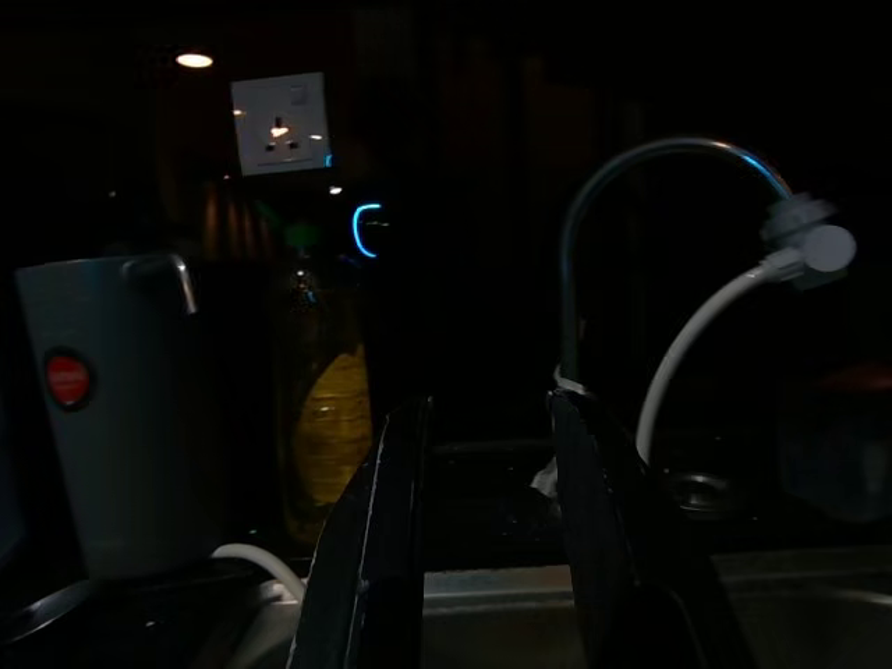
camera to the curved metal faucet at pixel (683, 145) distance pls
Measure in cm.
About 37.4 cm from the camera.

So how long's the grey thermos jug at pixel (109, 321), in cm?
I'd guess 22.7 cm.

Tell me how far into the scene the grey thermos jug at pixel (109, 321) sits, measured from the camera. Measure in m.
Roughly 0.381 m from the viewpoint.

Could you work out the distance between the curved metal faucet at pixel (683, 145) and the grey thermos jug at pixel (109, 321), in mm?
They're about 407 mm apart.

